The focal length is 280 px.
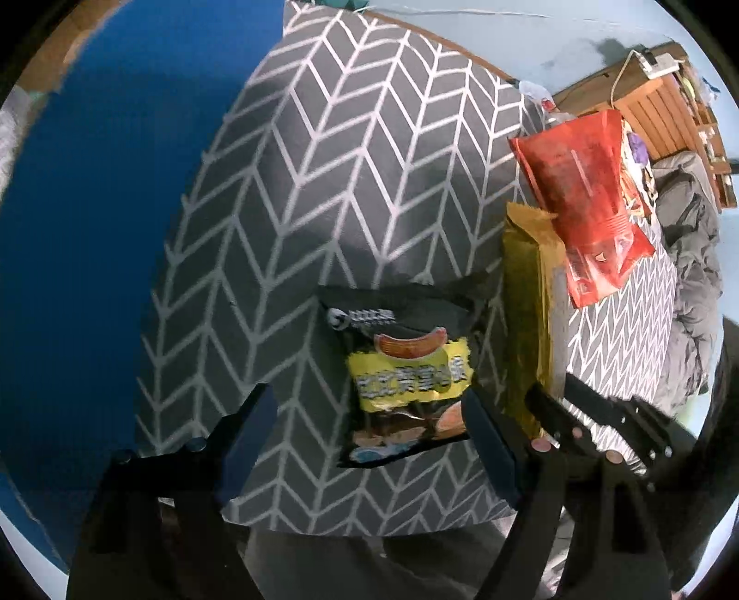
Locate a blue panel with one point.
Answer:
(92,231)

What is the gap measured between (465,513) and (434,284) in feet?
0.655

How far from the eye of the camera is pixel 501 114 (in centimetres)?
15.8

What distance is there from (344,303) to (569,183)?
0.178m

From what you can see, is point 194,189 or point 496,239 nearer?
point 194,189

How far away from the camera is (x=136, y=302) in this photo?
0.339 ft

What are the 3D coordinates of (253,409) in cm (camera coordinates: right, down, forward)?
(-3.9, 3.4, 8.8)

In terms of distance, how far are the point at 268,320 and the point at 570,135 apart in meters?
0.237

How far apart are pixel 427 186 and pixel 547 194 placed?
10.0 centimetres

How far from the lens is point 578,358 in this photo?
0.663 feet

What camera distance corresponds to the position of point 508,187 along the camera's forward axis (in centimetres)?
16.5

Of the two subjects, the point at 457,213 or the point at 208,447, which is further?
the point at 457,213

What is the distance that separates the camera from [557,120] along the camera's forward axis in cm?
17.2

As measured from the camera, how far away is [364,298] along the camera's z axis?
5.22 inches

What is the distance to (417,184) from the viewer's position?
14.9 centimetres

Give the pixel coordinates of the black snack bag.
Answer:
(406, 374)

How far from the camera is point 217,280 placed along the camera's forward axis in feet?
0.421

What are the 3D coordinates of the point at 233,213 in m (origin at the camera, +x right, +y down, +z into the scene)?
(-0.068, -0.050, 0.127)

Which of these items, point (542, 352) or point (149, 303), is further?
point (542, 352)
